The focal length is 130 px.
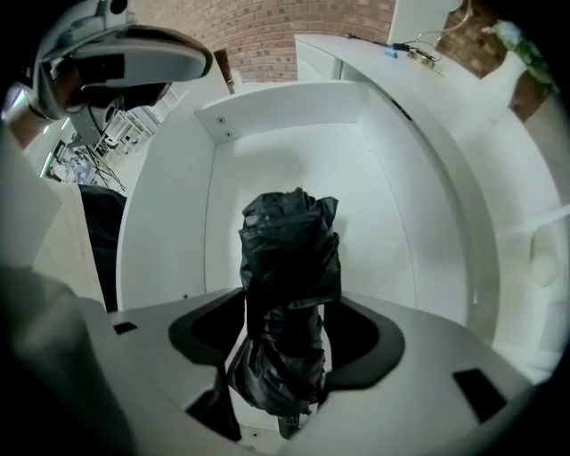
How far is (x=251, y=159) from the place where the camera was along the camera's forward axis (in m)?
0.210

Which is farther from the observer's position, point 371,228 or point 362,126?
point 362,126

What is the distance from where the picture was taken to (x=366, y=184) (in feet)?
0.576

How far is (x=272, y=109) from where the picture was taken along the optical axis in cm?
18.6

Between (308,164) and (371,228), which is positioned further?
(308,164)

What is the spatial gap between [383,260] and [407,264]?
3.9 cm

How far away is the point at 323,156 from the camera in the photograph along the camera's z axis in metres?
0.196

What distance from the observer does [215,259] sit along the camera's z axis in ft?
0.569

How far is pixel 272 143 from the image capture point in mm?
215

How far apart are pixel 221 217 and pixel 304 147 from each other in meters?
0.174

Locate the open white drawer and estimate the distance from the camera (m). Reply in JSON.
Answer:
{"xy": [168, 223], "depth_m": 0.123}

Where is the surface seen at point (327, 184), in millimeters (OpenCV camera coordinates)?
(59, -58, 183)

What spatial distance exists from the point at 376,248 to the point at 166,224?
0.251 meters

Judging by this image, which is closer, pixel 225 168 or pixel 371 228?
pixel 371 228

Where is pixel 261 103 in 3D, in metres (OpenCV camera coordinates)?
(-0.039, -0.198, 0.172)

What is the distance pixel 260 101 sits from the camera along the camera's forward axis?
0.169 metres

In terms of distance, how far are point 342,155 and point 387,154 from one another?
0.230 ft

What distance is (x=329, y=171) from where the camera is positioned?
18.8 cm

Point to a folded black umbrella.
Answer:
(290, 266)
